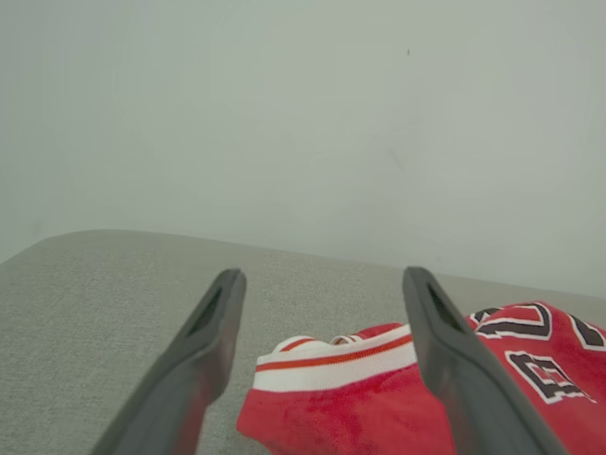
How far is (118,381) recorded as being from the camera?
0.240 meters

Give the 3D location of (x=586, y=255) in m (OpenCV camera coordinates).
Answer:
(0.521, 0.052, 0.709)

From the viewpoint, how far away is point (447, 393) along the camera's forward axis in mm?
77

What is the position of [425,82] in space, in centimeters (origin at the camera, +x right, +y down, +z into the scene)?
(18.6, -21.8, 59.2)

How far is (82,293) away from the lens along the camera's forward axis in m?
0.320

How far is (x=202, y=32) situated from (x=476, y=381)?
2.004 ft

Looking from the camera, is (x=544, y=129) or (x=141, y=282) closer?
(x=141, y=282)

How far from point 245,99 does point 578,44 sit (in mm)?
503

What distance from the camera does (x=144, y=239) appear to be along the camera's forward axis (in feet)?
1.408

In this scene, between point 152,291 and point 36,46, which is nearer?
point 152,291

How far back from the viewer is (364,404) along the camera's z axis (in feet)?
0.539

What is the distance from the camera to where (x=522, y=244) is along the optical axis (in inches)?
27.63

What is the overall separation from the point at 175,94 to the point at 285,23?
19.3cm

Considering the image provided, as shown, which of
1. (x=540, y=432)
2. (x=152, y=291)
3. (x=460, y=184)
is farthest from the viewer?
(x=460, y=184)

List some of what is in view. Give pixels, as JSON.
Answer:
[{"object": "white-striped sleeve band", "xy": [335, 359]}]

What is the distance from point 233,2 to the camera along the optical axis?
0.552m

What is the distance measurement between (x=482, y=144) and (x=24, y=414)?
64.6 centimetres

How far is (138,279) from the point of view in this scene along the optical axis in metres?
0.347
